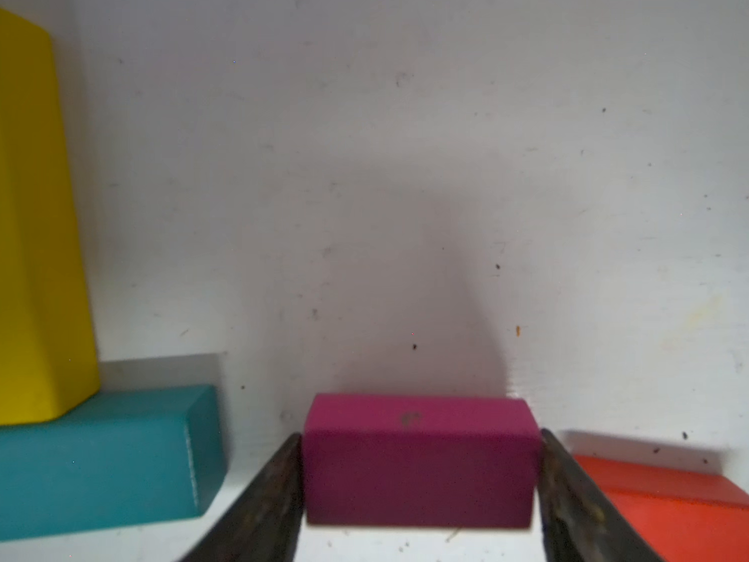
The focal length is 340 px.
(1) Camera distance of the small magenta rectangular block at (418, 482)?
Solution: Approximately 3.2 inches
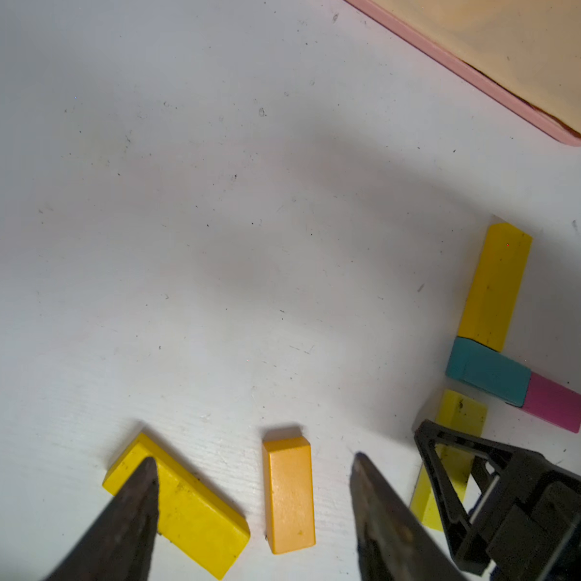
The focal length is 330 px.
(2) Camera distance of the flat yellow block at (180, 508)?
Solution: Approximately 7.5 inches
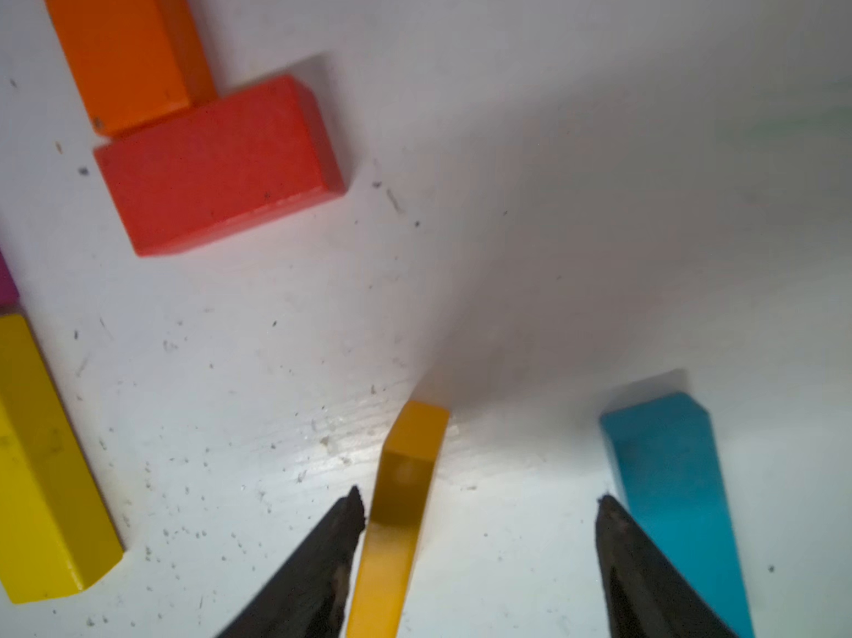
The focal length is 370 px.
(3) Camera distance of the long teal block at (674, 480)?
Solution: Approximately 4.4 inches
